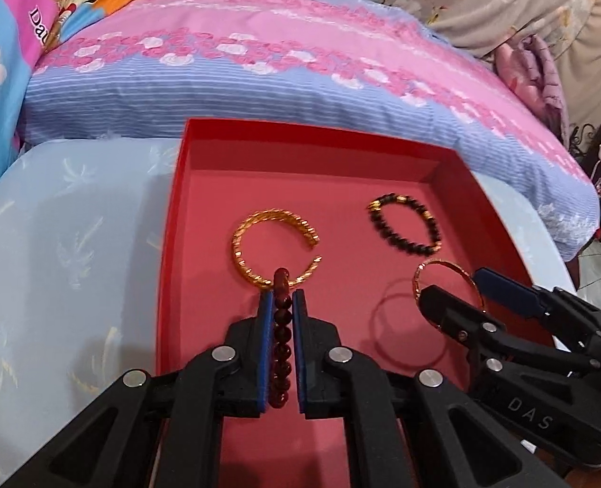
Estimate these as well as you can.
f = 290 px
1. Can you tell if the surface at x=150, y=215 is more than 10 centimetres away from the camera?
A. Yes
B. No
A.
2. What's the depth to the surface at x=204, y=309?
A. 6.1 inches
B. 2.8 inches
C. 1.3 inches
A.
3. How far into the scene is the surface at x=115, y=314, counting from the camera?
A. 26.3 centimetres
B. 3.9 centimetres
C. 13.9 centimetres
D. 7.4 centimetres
C.
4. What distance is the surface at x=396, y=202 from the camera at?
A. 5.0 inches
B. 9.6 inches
B.
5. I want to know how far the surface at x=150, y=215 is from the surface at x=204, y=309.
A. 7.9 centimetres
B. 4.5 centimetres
A.
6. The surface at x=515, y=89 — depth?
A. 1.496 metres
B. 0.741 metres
B.
